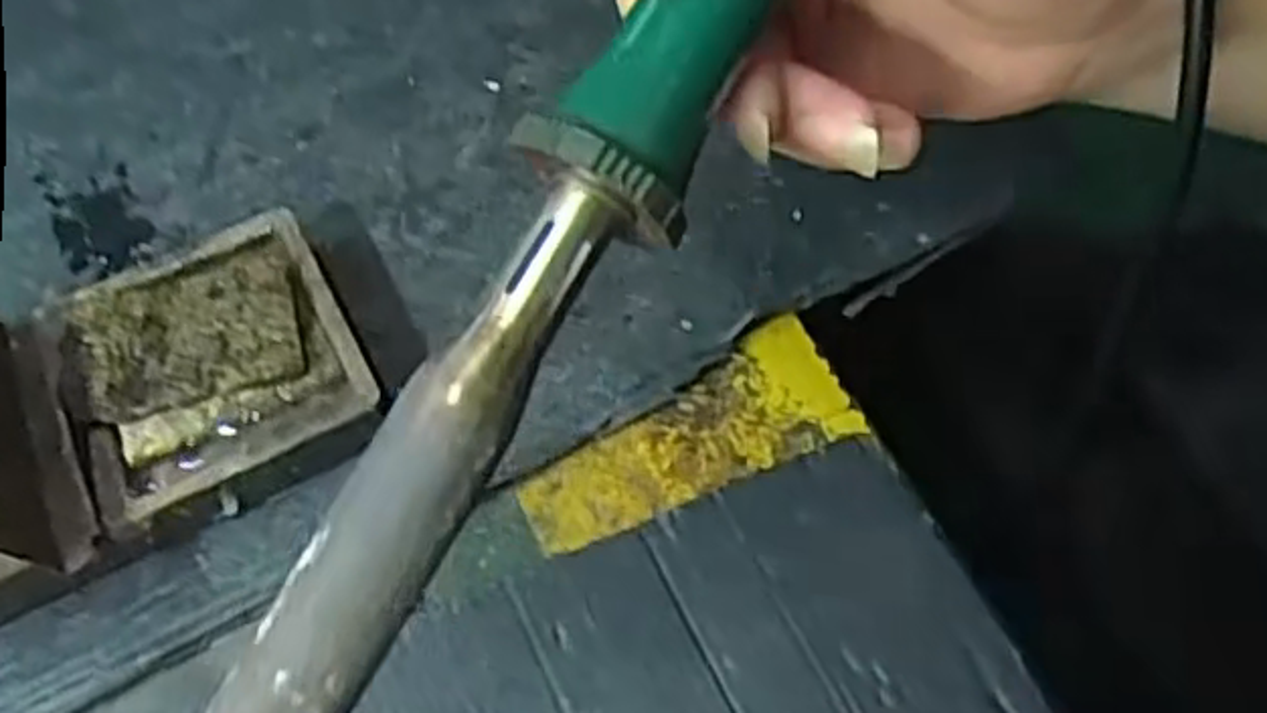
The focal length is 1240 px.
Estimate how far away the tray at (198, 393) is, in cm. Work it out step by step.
Edge pixels: (74, 431), (336, 300)
Actual size ≈ 7.5 cm
Size in the image = √((336 - 74)² + (431 - 300)²) = 293 px
Distance from the camera = focal length × actual size / size in the image = 1240 × 7.5 / 293 = 31.7 cm
